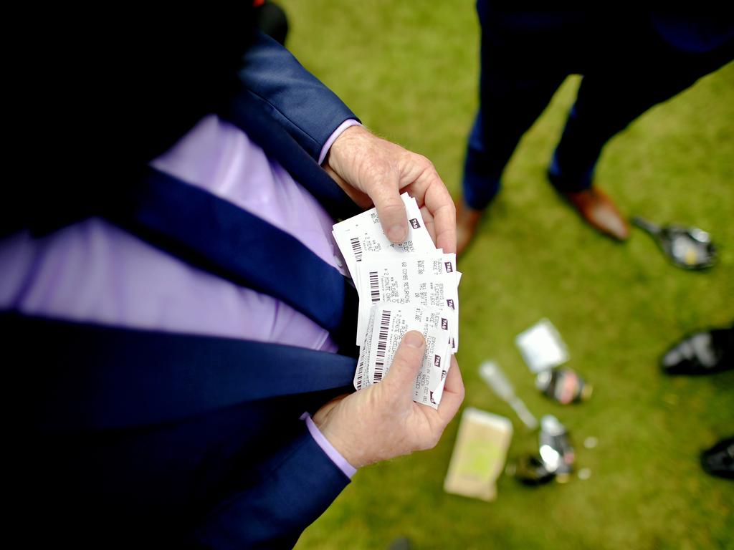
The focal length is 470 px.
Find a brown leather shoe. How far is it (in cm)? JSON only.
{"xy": [600, 213], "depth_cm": 109.8}
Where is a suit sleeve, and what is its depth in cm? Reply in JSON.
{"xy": [292, 94], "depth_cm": 54.2}
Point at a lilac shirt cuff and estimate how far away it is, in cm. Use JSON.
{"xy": [328, 447], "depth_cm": 50.6}
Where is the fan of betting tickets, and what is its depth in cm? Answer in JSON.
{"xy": [401, 298], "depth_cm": 57.3}
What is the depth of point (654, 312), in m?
1.08
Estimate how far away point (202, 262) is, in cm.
42.9
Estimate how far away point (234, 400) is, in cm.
42.1
